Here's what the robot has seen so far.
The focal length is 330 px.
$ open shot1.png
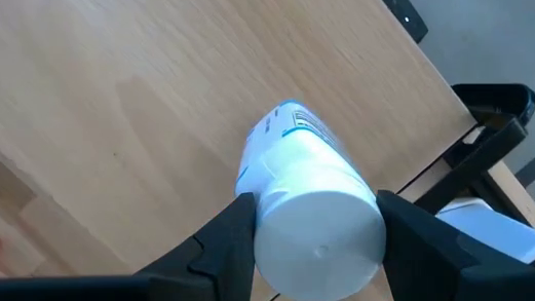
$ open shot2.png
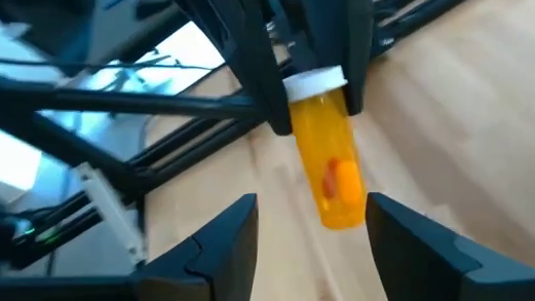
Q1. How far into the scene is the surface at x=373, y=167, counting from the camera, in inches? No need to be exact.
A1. About 14 inches

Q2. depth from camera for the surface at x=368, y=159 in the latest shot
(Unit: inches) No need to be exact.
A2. About 14 inches

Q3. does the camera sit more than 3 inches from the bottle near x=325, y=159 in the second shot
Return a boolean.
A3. True

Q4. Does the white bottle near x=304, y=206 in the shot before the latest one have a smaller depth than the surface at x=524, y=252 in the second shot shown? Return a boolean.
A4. True

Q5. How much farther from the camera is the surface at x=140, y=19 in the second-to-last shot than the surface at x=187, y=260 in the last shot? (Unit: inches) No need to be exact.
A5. 4 inches

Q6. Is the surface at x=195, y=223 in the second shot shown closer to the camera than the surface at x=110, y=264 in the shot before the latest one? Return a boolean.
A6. False

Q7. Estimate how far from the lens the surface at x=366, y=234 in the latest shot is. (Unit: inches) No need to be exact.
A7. About 13 inches

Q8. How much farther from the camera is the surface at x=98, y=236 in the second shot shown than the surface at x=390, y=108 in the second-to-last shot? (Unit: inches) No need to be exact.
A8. 14 inches

